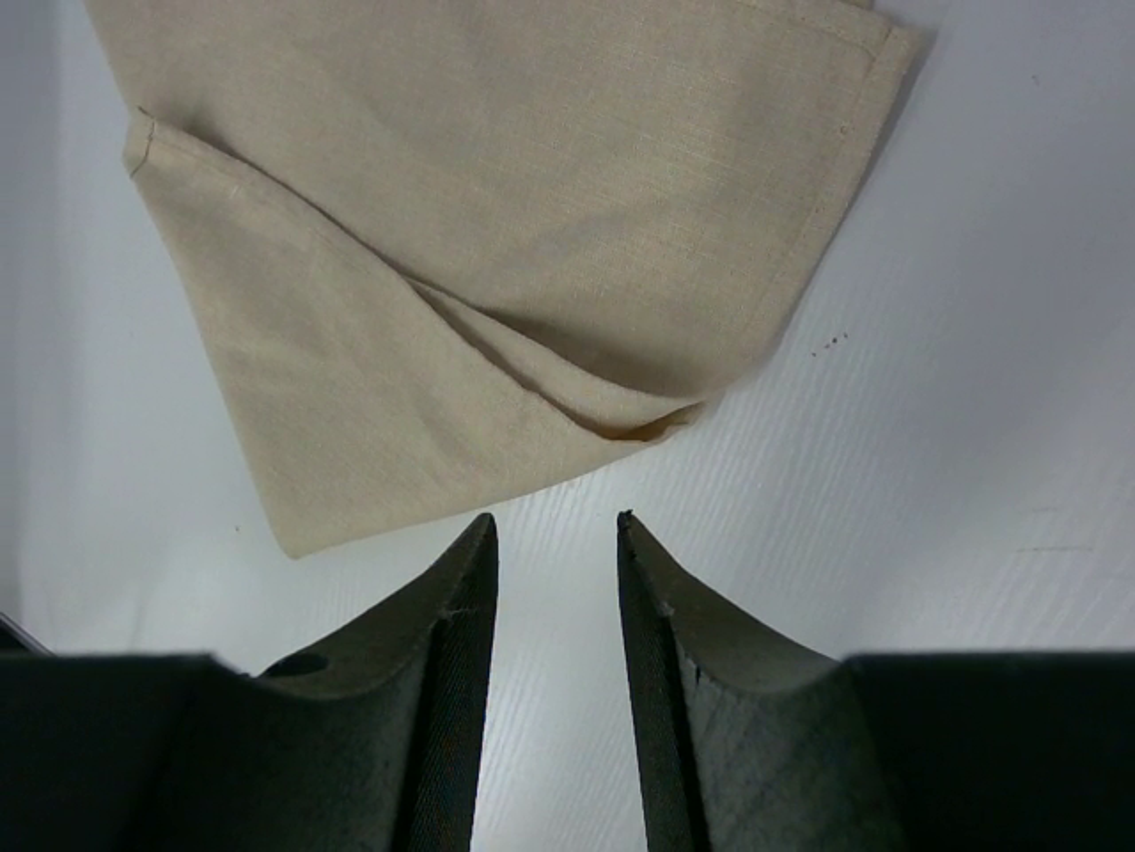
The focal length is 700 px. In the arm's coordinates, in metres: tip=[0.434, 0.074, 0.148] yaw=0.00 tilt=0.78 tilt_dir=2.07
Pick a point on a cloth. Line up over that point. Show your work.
Cloth: at (513, 231)
Spot straight below the gripper: (704, 412)
Error right in the picture ≈ -0.080 m
Error up in the picture ≈ 0.070 m
Picture right, in the arm's axes = (cos(yaw), sin(yaw)) = (cos(0.00), sin(0.00)) = (1.000, 0.000)
Picture up, in the arm's axes = (-sin(yaw), cos(yaw)) = (0.000, 1.000)
Move = error right × picture right + error up × picture up = -0.080 × (1.000, 0.000) + 0.070 × (0.000, 1.000) = (-0.080, 0.070) m
New position = tip + move = (0.434, 0.074) + (-0.080, 0.070) = (0.354, 0.144) m
Length of the move = √((-0.080)² + 0.070²) = 0.106 m
Lined up already (within 0.02 m)? 0.106 ≥ 0.02, so no
